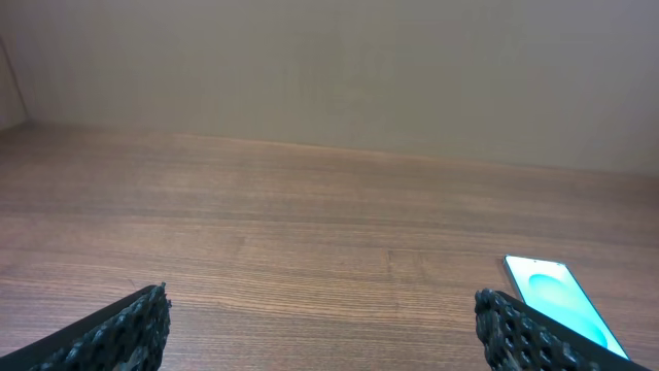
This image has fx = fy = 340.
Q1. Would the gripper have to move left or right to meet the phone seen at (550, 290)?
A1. right

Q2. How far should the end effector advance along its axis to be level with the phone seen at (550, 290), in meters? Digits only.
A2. 0.190

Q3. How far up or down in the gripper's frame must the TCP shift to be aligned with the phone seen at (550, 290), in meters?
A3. down 0.174

